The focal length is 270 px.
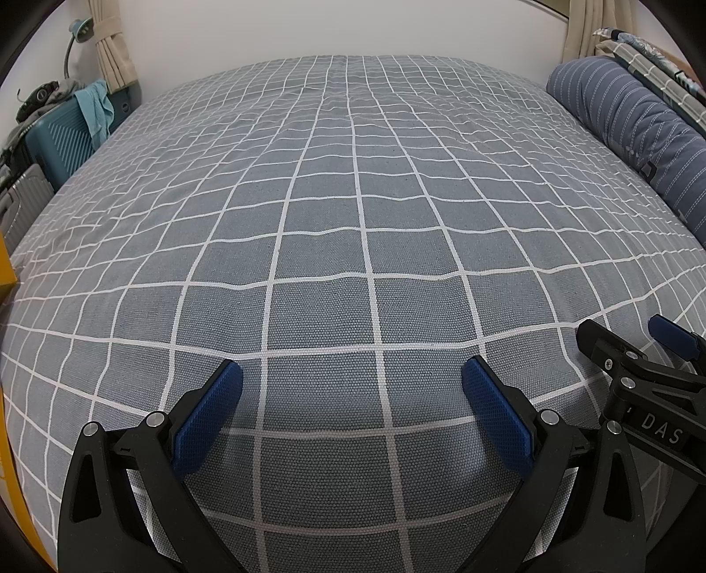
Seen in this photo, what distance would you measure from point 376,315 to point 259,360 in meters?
0.054

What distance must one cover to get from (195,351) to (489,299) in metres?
0.141

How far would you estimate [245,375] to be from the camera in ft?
0.343

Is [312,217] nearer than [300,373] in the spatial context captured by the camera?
No

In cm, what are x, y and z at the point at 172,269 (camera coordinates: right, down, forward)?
(-10.4, -1.5, 14.0)

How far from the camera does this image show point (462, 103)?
0.423 meters

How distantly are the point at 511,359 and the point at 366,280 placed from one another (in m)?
0.077

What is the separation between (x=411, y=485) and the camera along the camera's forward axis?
77 millimetres

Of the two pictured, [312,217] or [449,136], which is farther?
[449,136]

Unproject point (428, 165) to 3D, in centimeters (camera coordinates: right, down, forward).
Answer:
(7.1, -11.3, 21.5)

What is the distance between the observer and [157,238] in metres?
0.166

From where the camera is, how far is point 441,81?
50.5 cm

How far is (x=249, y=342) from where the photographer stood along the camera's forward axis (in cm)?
11.3

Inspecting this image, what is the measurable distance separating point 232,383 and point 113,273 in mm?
147

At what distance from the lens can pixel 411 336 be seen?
0.113 meters

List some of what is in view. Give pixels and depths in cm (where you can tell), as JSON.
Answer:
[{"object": "blue striped bolster pillow", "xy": [636, 128]}, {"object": "grey-blue checked bedspread", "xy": [353, 199], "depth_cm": 17.6}, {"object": "teal suitcase", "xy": [58, 141]}]

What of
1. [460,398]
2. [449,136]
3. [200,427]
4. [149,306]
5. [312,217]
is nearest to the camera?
[200,427]

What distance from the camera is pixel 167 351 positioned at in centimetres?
10.9
